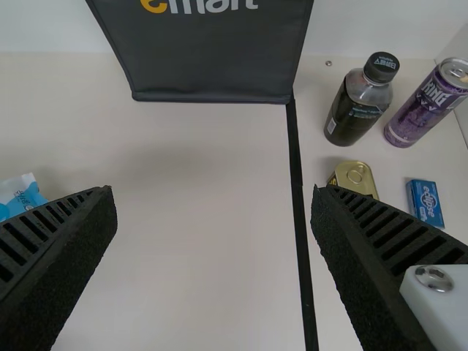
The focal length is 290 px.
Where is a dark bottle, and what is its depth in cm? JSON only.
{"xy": [364, 95], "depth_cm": 39.5}
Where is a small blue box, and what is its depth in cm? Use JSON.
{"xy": [421, 191], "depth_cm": 45.1}
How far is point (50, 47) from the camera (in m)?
0.58
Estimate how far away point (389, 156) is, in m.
0.50
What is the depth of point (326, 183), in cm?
47.7
